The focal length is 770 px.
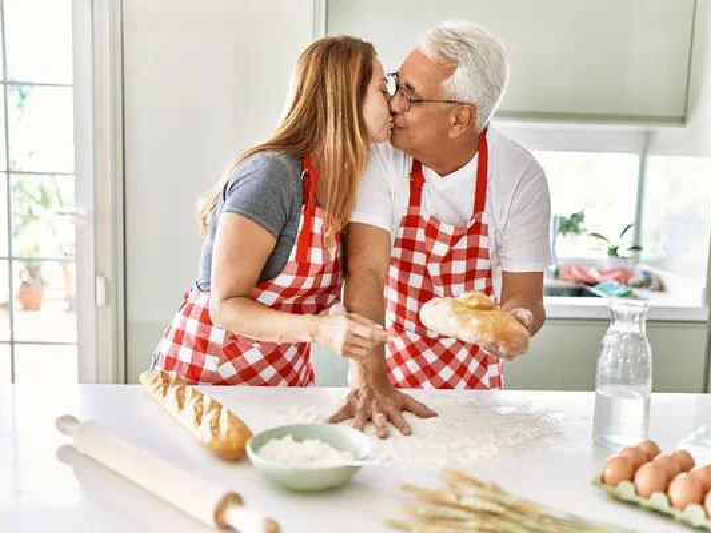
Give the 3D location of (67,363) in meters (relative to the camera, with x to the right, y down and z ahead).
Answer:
(-0.99, 0.33, 2.65)

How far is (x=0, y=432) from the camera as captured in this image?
4.02 ft

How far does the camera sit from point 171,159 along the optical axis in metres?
2.38

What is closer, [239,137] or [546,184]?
[546,184]

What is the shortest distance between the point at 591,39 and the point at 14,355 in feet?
7.36

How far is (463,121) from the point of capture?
166cm

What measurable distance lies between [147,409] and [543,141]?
6.62ft

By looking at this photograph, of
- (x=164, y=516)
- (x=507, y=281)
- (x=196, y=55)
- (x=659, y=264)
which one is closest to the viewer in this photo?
(x=164, y=516)

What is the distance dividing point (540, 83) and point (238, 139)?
103cm

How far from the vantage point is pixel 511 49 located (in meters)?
2.53

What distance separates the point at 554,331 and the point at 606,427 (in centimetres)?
131

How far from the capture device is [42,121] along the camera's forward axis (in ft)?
8.28

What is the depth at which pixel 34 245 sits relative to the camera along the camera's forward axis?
8.49 ft

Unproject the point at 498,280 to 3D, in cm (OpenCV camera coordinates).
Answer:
(37, 4, 200)

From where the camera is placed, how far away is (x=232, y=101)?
237cm

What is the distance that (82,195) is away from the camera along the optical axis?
7.83 ft

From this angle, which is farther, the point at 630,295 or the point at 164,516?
the point at 630,295

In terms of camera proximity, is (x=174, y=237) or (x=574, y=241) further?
(x=574, y=241)

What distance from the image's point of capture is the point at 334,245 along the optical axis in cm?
157

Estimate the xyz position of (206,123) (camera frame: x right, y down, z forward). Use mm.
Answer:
(-461, -443, 2374)

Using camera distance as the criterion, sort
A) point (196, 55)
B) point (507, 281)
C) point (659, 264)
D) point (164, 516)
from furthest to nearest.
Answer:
1. point (659, 264)
2. point (196, 55)
3. point (507, 281)
4. point (164, 516)

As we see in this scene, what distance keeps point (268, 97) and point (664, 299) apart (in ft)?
5.03

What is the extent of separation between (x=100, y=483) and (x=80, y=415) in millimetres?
273
